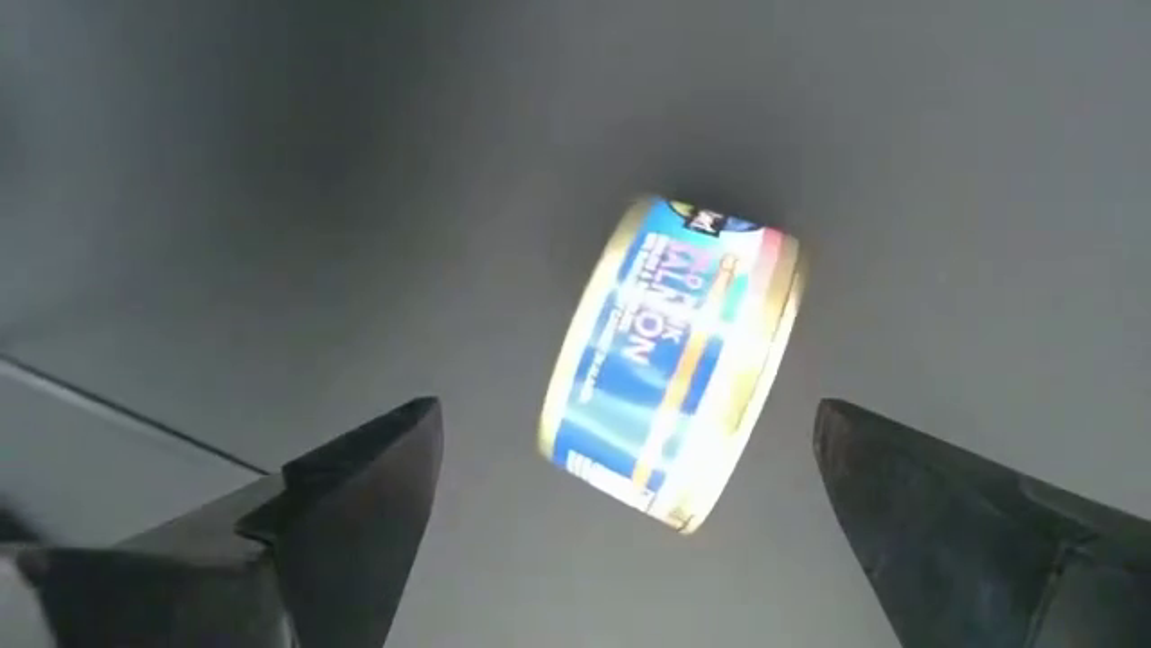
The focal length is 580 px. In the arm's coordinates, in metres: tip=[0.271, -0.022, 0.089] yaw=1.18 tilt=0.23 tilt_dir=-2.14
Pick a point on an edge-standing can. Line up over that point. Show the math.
Edge-standing can: pixel (686, 314)
Where the gripper would land: (645, 395)
Error right in the picture ≈ 0.008 m
Error up in the picture ≈ 0.017 m
Picture right, in the arm's axes = (cos(yaw), sin(yaw)) = (cos(1.18), sin(1.18)) = (0.381, 0.925)
Picture up, in the arm's axes = (-sin(yaw), cos(yaw)) = (-0.925, 0.381)
Move = error right × picture right + error up × picture up = 0.008 × (0.381, 0.925) + 0.017 × (-0.925, 0.381) = (-0.013, 0.014) m
New position = tip + move = (0.271, -0.022) + (-0.013, 0.014) = (0.258, -0.008) m
Length of the move = √((-0.013)² + 0.014²) = 0.019 m
Lined up to begin with (within 0.02 m)? 0.019 < 0.02, so yes
